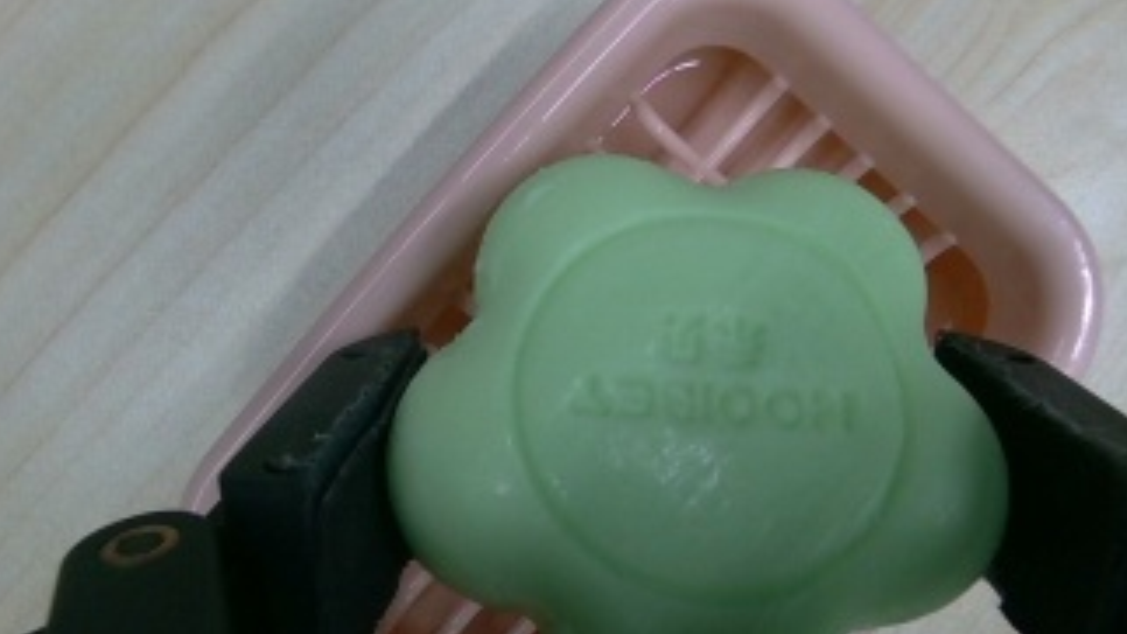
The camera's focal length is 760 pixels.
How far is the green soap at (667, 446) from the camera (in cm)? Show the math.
Physical span ~ 5.4 cm
Endpoints: (474, 598), (915, 252)
Apparent span = sqrt((915 - 474)**2 + (598 - 252)**2) = 561 px
Depth = focal length * physical span / apparent span = 760 * 5.4 / 561 = 7.3 cm
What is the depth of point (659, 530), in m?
0.07
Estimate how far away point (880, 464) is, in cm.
6.8
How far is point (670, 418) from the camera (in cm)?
6.7
